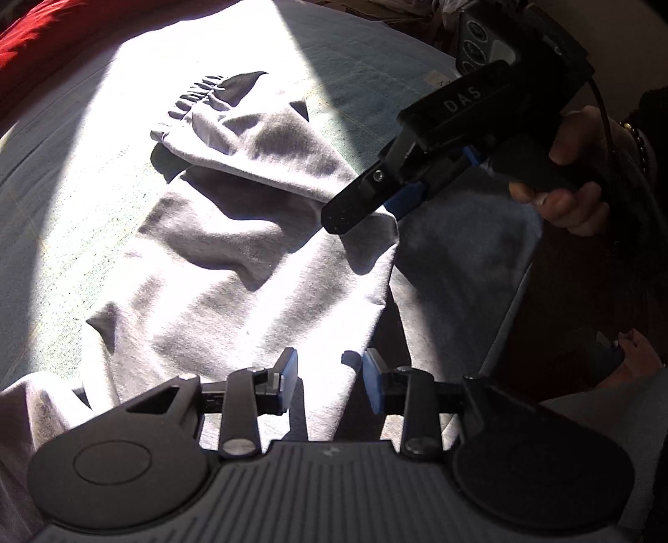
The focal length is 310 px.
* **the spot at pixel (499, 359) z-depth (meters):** 0.227
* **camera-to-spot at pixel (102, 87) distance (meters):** 0.284
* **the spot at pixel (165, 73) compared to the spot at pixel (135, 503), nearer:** spot at pixel (135, 503)
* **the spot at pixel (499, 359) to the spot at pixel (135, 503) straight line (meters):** 0.258
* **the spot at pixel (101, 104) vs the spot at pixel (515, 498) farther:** spot at pixel (101, 104)
